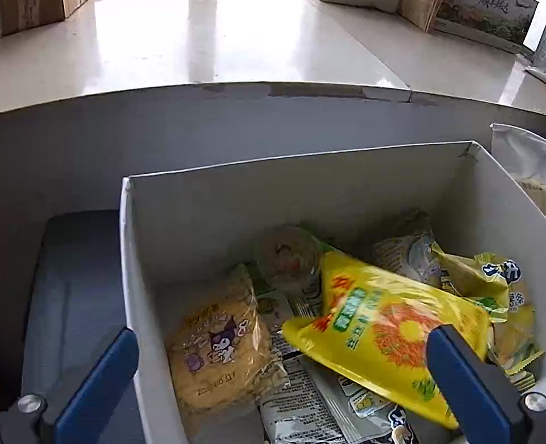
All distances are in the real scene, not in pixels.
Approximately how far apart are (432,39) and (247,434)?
601 mm

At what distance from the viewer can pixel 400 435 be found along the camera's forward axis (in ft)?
0.504

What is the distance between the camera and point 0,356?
19.77 inches

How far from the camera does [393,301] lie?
0.659ft

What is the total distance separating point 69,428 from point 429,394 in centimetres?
17.3

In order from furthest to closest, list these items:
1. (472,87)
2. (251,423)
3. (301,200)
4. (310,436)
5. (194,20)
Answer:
(194,20)
(472,87)
(301,200)
(251,423)
(310,436)

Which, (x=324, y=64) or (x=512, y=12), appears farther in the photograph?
(x=512, y=12)

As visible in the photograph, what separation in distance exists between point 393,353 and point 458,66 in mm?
409

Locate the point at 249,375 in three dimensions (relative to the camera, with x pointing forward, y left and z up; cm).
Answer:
(19.5, 1.5, -9.2)

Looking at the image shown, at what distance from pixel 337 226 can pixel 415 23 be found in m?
0.494

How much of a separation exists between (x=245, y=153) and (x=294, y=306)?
0.155 metres

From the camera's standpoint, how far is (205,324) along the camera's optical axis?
0.228 meters

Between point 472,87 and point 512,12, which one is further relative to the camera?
point 512,12

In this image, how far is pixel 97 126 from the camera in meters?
0.265

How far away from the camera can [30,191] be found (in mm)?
288

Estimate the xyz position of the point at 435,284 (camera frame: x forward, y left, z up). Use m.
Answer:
(0.245, -0.124, -0.048)

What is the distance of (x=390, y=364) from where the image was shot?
178 mm

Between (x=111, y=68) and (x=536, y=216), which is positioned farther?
(x=111, y=68)

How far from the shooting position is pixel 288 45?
34.9 cm

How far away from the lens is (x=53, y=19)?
0.412 metres

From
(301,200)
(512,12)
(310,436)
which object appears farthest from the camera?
(512,12)

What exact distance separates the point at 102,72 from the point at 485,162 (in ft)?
1.164

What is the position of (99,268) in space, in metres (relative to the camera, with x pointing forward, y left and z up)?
(0.288, 0.157, -0.041)
